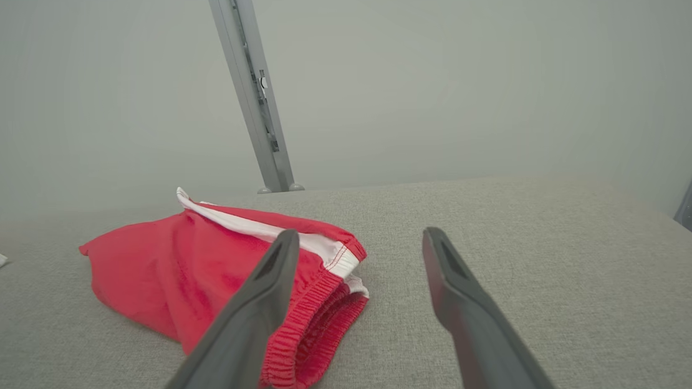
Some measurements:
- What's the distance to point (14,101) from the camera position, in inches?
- about 28.0 in
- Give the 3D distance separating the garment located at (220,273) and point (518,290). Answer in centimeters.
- about 23.9 cm
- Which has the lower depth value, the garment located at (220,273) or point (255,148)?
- the garment located at (220,273)
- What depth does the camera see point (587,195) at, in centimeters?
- about 36.1 cm
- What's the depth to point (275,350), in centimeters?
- about 16.0 cm
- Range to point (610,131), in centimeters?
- about 62.3 cm
